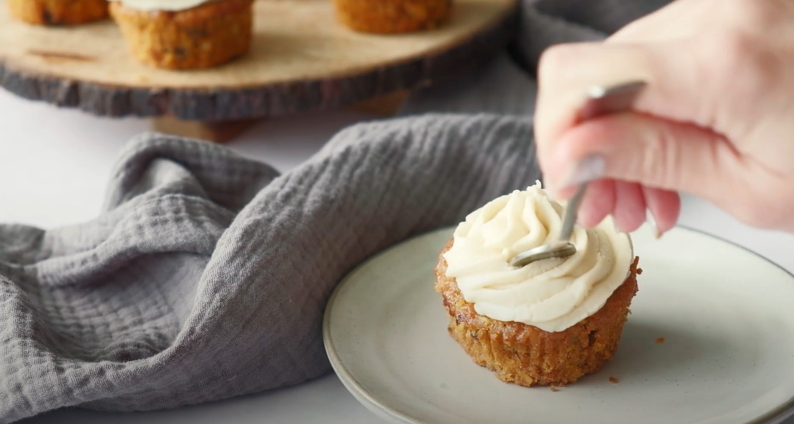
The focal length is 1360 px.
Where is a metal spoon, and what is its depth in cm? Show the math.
Position in the image: (587, 111)
Edges: (543, 259), (619, 84)
Size in the image = sqrt((619 - 543)**2 + (259 - 84)**2) = 191 px
True size ~ 7.5 cm
Depth = focal length * true size / size in the image = 1360 * 7.5 / 191 = 53.4 cm
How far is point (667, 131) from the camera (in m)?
0.541
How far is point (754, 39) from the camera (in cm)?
52.8
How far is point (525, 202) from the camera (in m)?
0.697
